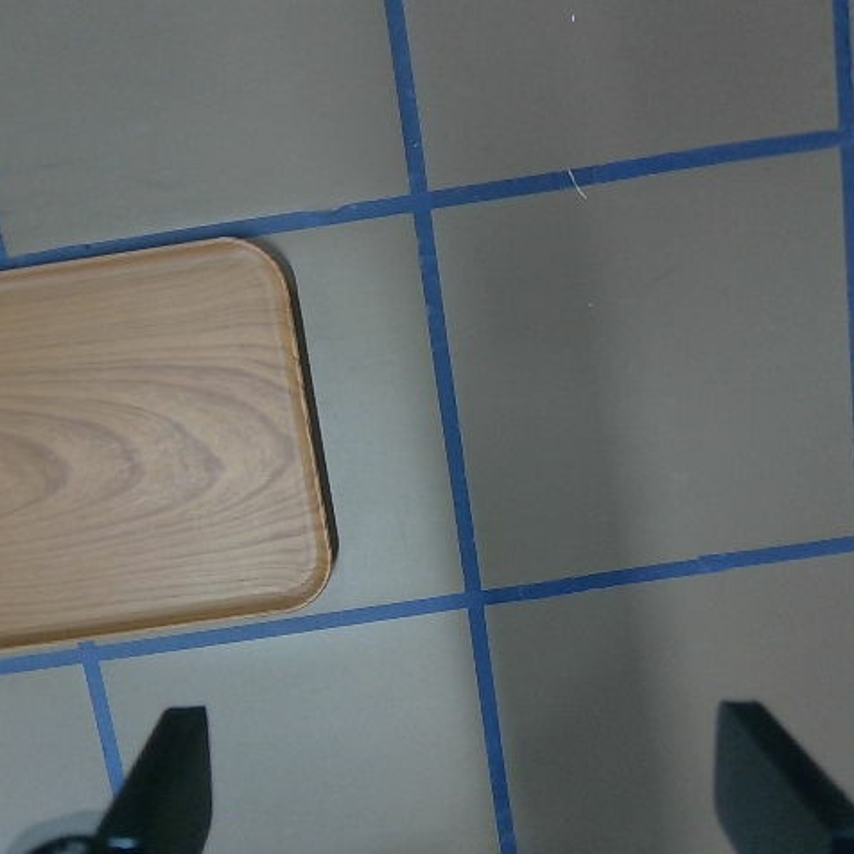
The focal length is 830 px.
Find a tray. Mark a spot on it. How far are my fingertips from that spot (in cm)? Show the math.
Where the fingertips would meet: at (457, 725), depth ≈ 16.0 cm
Tray: at (61, 451), depth ≈ 49.2 cm
Ahead = object depth - fingertip depth = 49.2 - 16.0 = 33.2 cm
Right of the fingertips ≈ -20.8 cm
Down from the fingertips ≈ -4.3 cm
Straight-line distance = sqrt(ahead^2 + right^2 + down^2) = sqrt(33.2^2 + (-20.8)^2 + (-4.3)^2) = 39.4 cm
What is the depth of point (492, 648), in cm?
51.9
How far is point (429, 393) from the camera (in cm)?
49.0
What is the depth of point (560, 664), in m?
0.521
